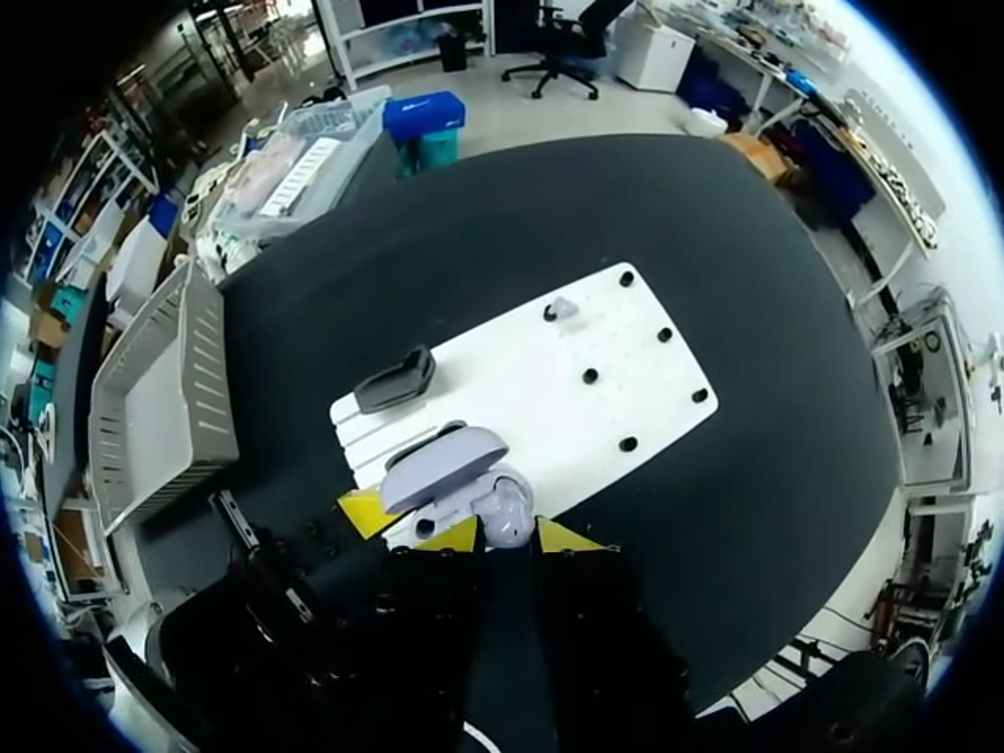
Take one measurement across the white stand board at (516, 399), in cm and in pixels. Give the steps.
Actual size ≈ 15.8 cm
Edge pixels: (480, 326), (570, 507)
Size in pixels = √((570 − 480)² + (507 − 326)²) = 202 px
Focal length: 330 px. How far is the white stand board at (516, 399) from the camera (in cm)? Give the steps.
Depth = focal length × actual size ÷ size in pixels = 330 × 15.8 ÷ 202 = 25.8 cm
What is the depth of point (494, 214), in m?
0.302
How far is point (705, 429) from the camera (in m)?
0.254
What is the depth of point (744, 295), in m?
0.285
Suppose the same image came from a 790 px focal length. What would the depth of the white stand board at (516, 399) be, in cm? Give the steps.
Depth = focal length × actual size ÷ size in pixels = 790 × 15.8 ÷ 202 = 61.8 cm
